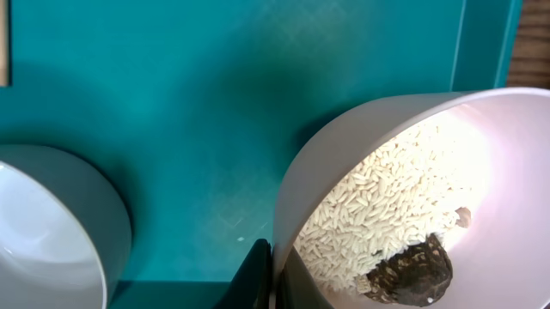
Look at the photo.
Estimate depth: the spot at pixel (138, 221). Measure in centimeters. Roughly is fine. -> In this image, the depth of the spot at pixel (138, 221) is roughly 17 cm.
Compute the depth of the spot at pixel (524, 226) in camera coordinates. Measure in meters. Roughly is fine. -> The camera is separated from the spot at pixel (524, 226) by 0.12 m.
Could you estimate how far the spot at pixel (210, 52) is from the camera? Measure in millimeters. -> Along the camera's viewing axis, the spot at pixel (210, 52) is 143 mm out.
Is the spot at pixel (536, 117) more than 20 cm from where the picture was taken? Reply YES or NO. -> NO
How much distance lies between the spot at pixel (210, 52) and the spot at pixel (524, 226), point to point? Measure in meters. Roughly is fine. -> The spot at pixel (210, 52) and the spot at pixel (524, 226) are 0.16 m apart.
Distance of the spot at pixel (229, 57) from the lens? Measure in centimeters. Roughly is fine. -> The distance between the lens and the spot at pixel (229, 57) is 14 cm.
